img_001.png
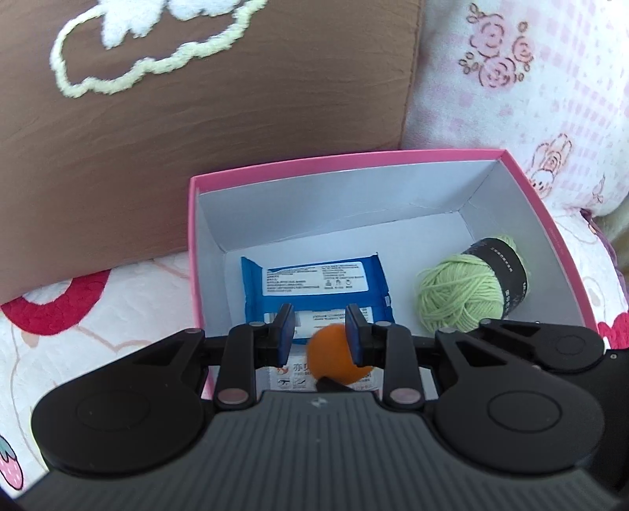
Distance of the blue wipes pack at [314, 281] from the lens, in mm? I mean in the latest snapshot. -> approx. 245 mm
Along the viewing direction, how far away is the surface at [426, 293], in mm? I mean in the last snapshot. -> approx. 236 mm
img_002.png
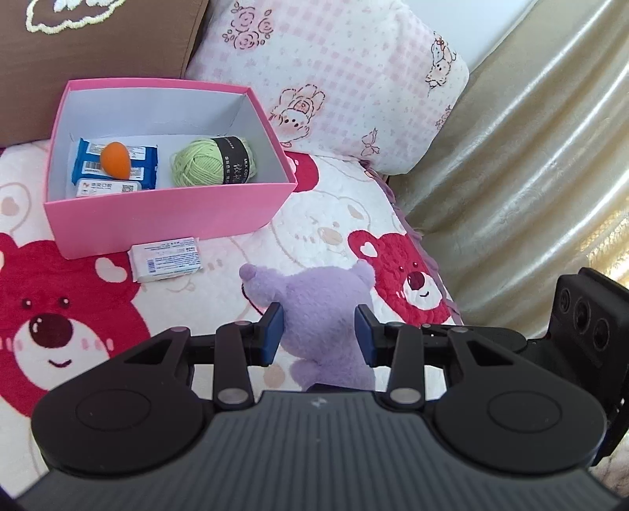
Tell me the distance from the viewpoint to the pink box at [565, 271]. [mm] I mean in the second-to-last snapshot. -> approx. 191 mm
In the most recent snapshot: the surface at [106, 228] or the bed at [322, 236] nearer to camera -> the surface at [106, 228]
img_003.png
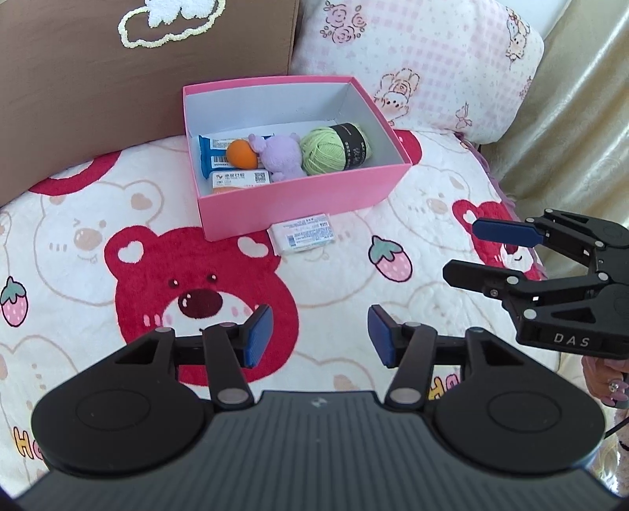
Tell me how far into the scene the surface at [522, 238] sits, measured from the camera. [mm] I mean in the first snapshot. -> approx. 240 mm
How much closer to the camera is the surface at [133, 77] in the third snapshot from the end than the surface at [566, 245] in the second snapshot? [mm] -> 426 mm
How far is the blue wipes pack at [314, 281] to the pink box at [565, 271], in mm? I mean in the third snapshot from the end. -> approx. 230 mm
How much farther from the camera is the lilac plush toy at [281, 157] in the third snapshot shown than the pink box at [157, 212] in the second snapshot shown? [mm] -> 135 mm
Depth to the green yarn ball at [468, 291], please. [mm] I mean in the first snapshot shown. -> approx. 204 mm
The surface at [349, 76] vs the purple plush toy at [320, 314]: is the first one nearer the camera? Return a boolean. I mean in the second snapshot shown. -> false
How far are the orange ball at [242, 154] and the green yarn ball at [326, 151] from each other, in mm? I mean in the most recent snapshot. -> approx. 122 mm
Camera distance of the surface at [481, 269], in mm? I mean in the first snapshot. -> approx. 212 mm
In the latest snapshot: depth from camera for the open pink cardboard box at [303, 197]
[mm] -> approx. 363 mm
